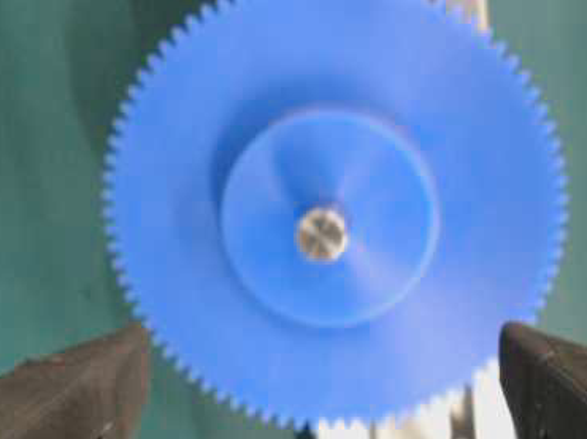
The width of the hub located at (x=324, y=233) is 56 mm.
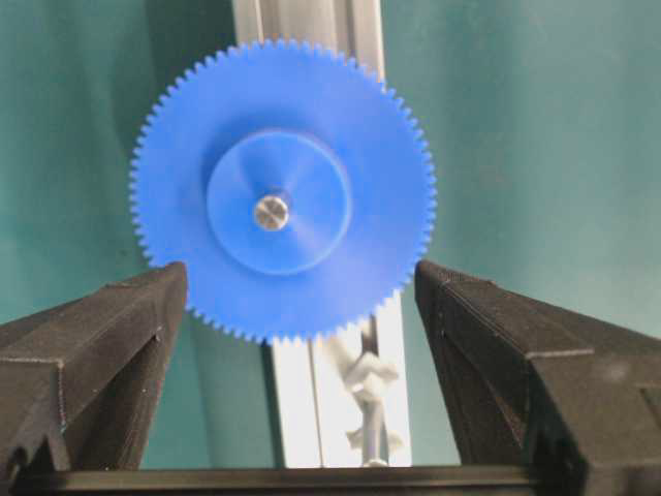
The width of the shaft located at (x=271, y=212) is 12 mm.
